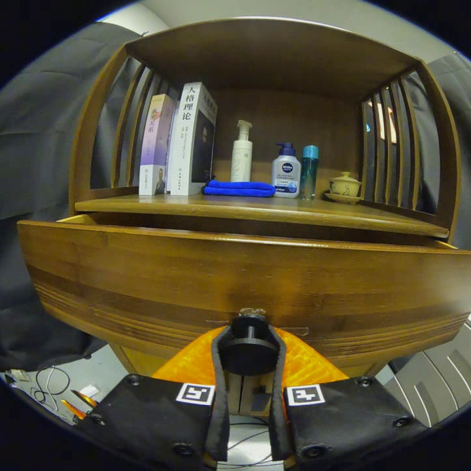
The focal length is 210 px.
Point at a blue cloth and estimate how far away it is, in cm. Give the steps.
Position in the image: (231, 188)
Endpoints: (204, 187), (275, 190)
Size in the image = sqrt((275 - 204)**2 + (190 - 187)**2) = 71 px
Real size ~ 13.4 cm
Depth = focal length * real size / size in the image = 210 * 13.4 / 71 = 39.6 cm
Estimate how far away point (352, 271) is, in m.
0.134
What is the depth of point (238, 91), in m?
0.450
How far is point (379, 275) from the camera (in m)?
0.135
